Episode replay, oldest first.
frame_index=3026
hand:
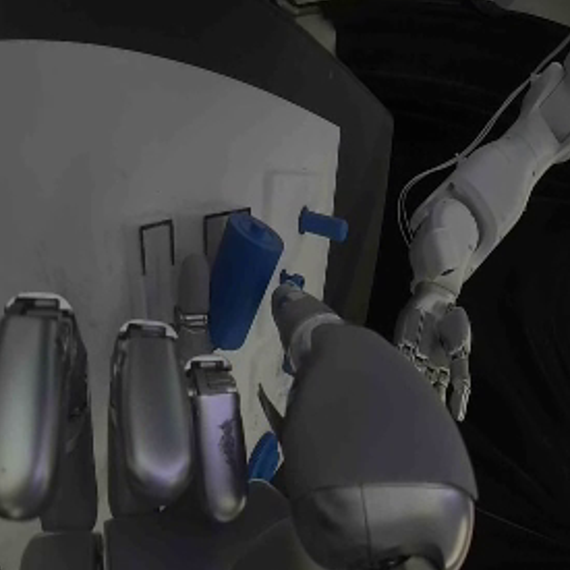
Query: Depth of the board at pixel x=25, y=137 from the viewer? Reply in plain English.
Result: About 67 mm.
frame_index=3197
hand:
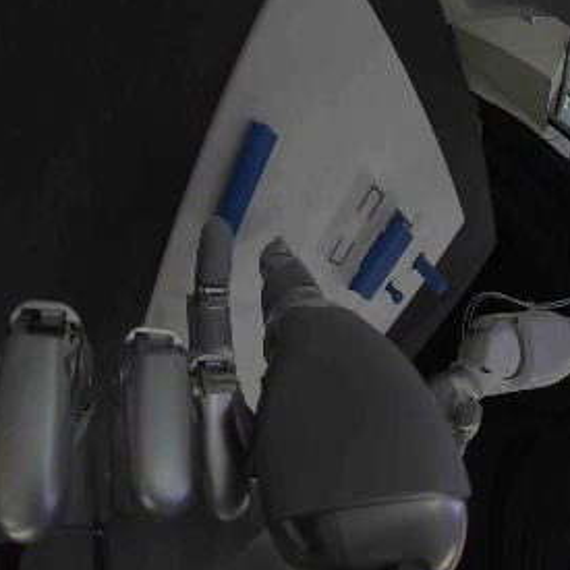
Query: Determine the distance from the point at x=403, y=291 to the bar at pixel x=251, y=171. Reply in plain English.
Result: The distance is about 294 mm.
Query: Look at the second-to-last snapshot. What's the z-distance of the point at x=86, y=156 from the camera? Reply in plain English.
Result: Depth: 90 mm.
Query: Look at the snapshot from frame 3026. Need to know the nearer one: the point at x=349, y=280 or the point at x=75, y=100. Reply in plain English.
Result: The point at x=75, y=100 is nearer the lens.
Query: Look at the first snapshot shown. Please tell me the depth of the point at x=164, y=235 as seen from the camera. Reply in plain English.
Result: 132 mm from the camera.
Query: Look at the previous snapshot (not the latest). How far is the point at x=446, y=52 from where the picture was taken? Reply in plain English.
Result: The camera is 983 mm from the point at x=446, y=52.
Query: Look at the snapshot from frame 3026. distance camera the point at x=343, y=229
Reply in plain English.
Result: The camera is 237 mm from the point at x=343, y=229.
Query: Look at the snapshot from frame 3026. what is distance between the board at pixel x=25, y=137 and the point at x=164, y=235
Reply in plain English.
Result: Somewhere around 75 mm.
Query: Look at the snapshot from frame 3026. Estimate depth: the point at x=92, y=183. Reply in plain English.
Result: It's about 94 mm away.
